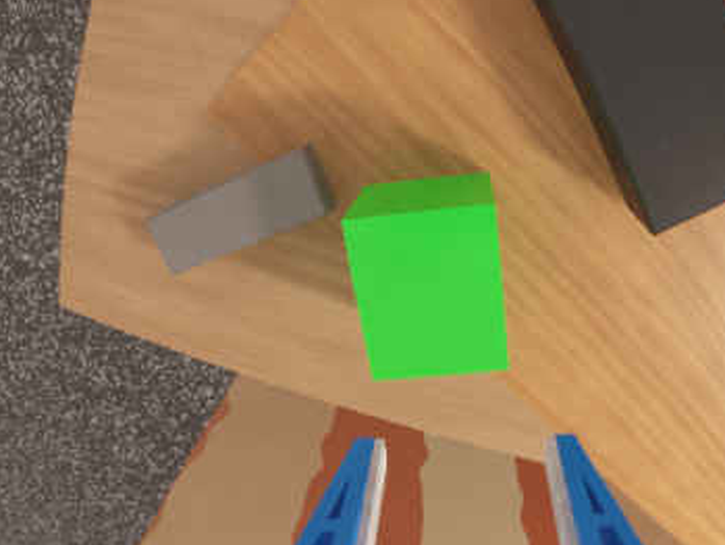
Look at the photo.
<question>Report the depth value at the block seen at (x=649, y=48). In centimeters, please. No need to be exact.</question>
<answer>15 centimeters</answer>
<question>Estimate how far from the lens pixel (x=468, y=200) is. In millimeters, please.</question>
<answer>171 millimeters</answer>
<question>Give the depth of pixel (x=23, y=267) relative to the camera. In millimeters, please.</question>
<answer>1241 millimeters</answer>
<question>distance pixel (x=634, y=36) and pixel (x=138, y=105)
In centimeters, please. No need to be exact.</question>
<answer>18 centimeters</answer>
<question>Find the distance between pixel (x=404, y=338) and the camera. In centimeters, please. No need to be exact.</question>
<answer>18 centimeters</answer>
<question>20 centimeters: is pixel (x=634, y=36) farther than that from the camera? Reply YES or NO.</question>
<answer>NO</answer>
